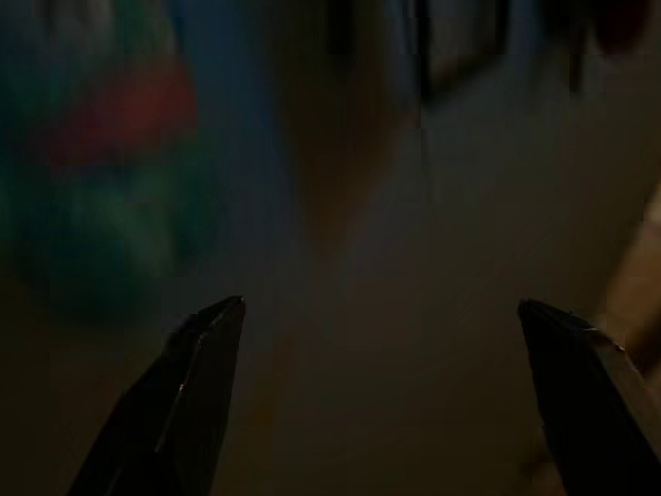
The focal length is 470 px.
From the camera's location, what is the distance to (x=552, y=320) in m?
0.093

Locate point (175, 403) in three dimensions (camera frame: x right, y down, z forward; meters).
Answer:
(-0.024, 0.024, 0.072)

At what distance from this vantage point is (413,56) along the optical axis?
6.12 inches

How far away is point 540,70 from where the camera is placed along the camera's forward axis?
20.4 cm

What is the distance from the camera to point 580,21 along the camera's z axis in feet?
0.654

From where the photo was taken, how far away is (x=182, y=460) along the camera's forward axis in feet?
0.235

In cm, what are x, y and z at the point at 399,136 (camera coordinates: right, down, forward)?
(2.6, -4.2, 17.1)

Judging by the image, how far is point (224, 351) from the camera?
3.89 inches

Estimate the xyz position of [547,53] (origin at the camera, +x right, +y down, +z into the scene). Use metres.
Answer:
(0.097, -0.086, 0.201)

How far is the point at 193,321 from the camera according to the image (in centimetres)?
9.6

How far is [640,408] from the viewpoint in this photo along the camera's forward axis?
0.216ft

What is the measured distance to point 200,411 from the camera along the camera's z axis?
3.19 inches

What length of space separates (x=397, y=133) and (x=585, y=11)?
10.9cm
